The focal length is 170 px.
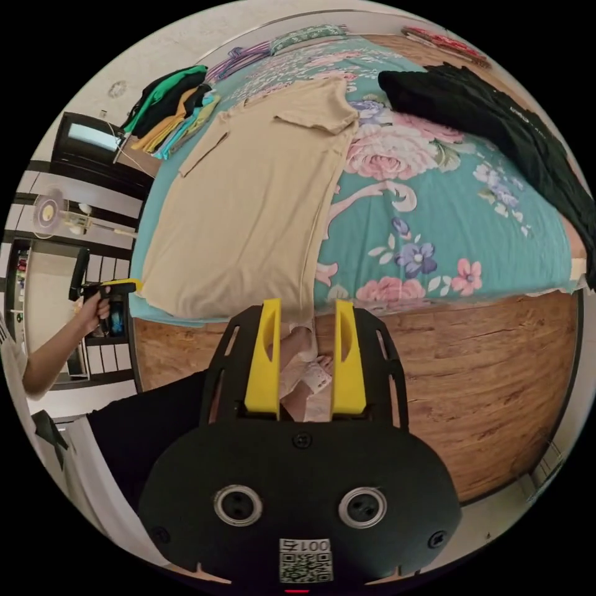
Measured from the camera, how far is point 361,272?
186 millimetres

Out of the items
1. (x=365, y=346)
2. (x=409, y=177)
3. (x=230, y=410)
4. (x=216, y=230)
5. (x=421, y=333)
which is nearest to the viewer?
(x=230, y=410)

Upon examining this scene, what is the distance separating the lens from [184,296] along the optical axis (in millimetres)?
302

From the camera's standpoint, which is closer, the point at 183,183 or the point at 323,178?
the point at 323,178

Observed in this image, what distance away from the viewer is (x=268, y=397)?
0.205 ft

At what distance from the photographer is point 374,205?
0.18m

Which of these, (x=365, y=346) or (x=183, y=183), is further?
(x=183, y=183)

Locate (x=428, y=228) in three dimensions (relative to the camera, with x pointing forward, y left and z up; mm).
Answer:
(154, -144, 84)

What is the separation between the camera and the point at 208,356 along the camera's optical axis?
1187mm

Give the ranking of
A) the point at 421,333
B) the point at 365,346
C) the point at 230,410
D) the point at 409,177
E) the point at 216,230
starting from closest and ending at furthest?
the point at 230,410
the point at 365,346
the point at 409,177
the point at 216,230
the point at 421,333

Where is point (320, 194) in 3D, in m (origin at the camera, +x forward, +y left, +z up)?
(0.207, -0.027, 0.146)

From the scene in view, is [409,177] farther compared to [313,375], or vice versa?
[313,375]

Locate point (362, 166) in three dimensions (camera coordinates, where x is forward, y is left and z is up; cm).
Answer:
(18.8, -8.6, 18.9)

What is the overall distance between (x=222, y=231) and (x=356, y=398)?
30.8 cm

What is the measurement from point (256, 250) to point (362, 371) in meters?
0.21

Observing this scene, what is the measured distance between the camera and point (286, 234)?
0.22 meters

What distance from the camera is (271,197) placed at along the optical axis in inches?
9.37

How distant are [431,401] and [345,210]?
92.4 centimetres

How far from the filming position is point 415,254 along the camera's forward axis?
0.16 m

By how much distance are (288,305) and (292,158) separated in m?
0.24

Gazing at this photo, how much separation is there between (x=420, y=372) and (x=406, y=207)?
0.78 meters

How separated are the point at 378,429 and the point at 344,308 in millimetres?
70

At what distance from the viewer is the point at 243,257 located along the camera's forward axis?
246mm
